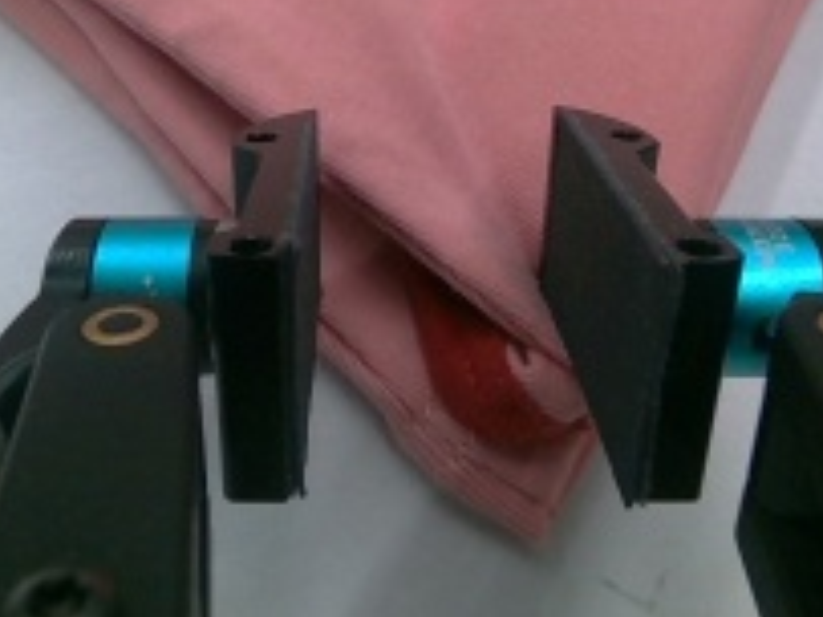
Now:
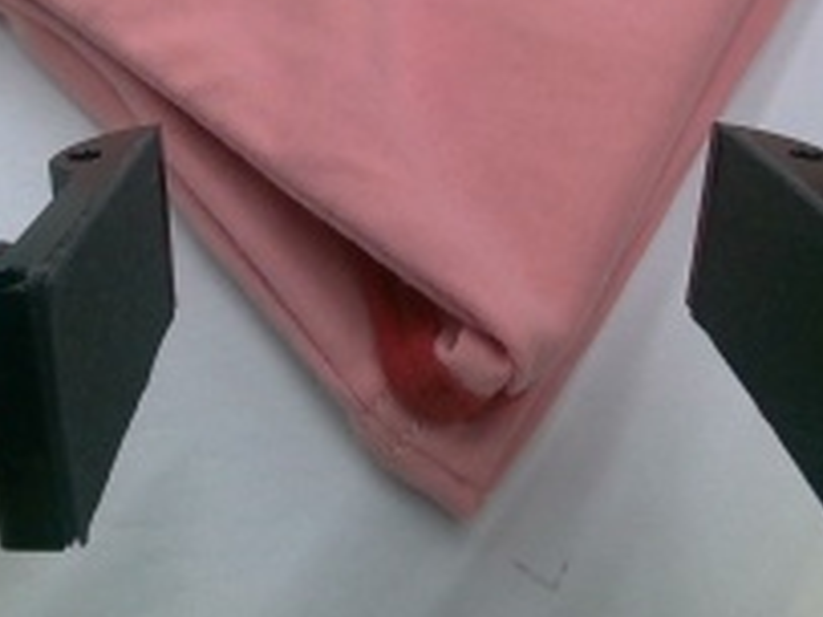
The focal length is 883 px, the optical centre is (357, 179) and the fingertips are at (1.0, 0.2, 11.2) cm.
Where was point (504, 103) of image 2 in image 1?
[559, 28]
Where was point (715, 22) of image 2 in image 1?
out of view
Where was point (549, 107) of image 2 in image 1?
[613, 30]
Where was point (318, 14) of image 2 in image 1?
out of view
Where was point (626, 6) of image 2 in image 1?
out of view
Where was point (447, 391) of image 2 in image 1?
[517, 410]
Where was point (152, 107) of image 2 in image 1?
[127, 51]
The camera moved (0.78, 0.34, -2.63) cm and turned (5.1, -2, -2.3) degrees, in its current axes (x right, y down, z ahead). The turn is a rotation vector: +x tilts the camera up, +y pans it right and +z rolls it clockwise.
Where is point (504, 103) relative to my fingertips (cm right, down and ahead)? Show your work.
Same point in image 1: (559, 28)
Lens distortion: small
Without the rotation = (559, 28) rotated by (-5.1, 2, 2.3) degrees = (594, 116)
Parallax in x = 594 - 504 = 90 px
Pixels from centre = 594 - 357 = 237 px
Depth = (focal length · move right - pixels from centre · move ahead) / parallax = (883 · 0.78 - 237 · (-2.63)) / 90 = (688.74 - (-623.31)) / 90 = 1312.05 / 90 = 14.6 cm
Right of the camera = (x - centre x) · depth / focal length = (504 - 357) · 14.6 / 883 = 2.4 cm
Down from the camera = (y - centre y) · depth / focal length = (103 - 179) · 14.6 / 883 = -1.3 cm
Offset = (right, down, depth) - fingertips = (2.4, -1.3, 14.6) - (1.0, 0.2, 11.2) = (1.4, -1.5, 3.4) cm
Would closing now pinch that exact spot? no
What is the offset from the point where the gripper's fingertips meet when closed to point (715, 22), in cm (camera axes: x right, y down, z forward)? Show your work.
Same point in image 1: out of view, so can't triangulate
Depth ≈ 16.1 cm
Right of the camera = (x - centre x) · depth / focal length = (715 - 357) · 16.1 / 883 = 6.5 cm
Down from the camera = (y - centre y) · depth / focal length = (22 - 179) · 16.1 / 883 = -2.9 cm
Offset = (right, down, depth) - fingertips = (6.5, -2.9, 16.1) - (1.0, 0.2, 11.2) = (5.5, -3.1, 4.9) cm
Would closing now pinch that exact spot? no
